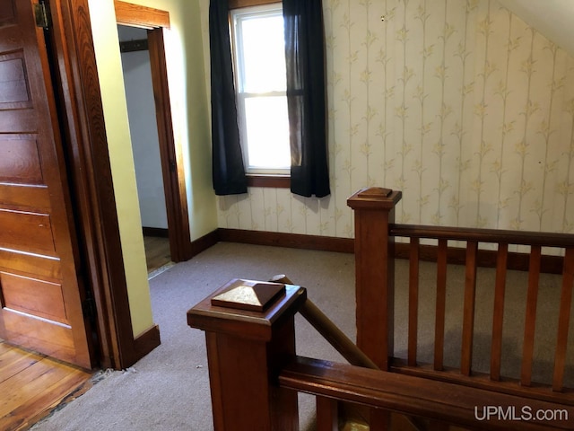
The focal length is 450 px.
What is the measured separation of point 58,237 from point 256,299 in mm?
1829

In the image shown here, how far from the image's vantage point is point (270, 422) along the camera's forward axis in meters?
0.87

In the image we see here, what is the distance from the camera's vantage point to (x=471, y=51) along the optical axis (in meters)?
3.38

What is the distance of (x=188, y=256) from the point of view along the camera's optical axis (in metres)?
4.11

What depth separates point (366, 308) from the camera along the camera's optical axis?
2049 mm

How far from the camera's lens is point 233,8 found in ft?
13.1

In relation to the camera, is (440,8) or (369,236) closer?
(369,236)

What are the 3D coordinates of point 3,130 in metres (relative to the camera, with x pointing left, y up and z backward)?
(1.49, 0.44, -2.35)

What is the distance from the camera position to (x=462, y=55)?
3404 millimetres

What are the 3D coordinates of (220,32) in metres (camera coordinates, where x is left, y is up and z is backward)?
(0.60, 1.63, -3.99)

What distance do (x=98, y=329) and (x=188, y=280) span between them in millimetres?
1272

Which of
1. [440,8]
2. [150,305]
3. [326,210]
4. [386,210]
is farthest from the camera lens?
[326,210]

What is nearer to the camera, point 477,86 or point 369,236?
point 369,236

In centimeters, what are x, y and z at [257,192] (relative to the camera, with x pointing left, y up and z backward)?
(28, 22, -438)

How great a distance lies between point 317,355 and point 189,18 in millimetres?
3080

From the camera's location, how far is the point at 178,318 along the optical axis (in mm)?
3020

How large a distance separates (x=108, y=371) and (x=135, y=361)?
0.49ft

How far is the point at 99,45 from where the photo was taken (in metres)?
2.18

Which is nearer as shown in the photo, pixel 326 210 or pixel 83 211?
pixel 83 211

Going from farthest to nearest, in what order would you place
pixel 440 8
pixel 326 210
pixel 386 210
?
pixel 326 210 > pixel 440 8 > pixel 386 210

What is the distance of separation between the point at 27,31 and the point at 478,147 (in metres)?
3.08

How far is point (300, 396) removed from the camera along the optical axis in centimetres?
218

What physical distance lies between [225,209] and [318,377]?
150 inches
